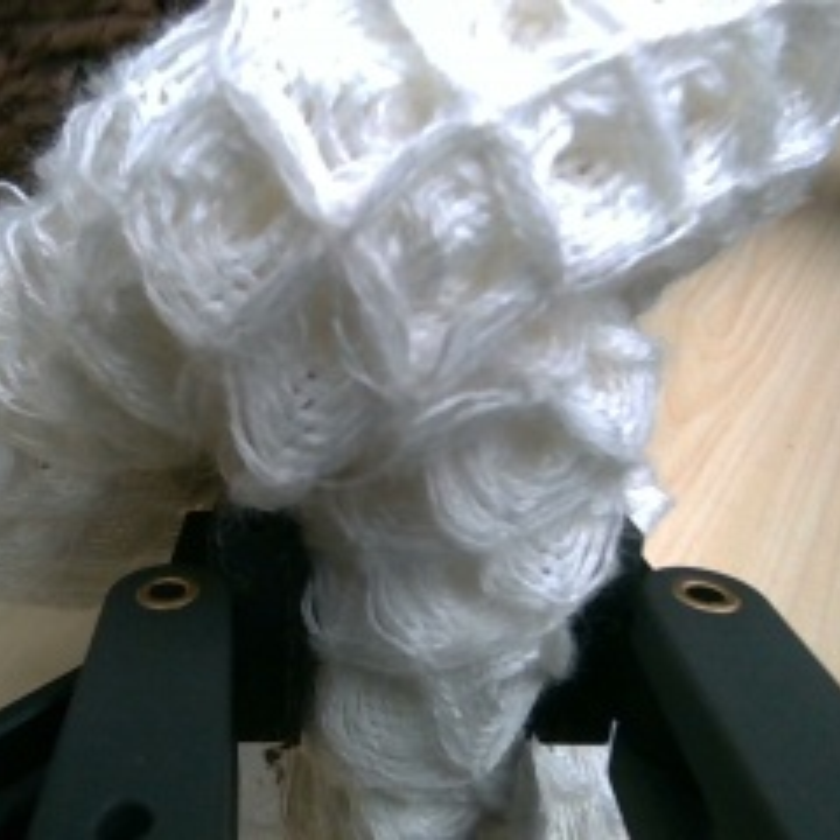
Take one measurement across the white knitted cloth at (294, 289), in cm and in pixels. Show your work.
Actual span ~ 5.7 cm
Opposite edges: (39, 180), (644, 438)
Apparent span = sqrt((644 - 39)**2 + (438 - 180)**2) = 658 px
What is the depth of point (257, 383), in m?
0.062
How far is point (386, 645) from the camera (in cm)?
6.9
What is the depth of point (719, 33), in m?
0.057
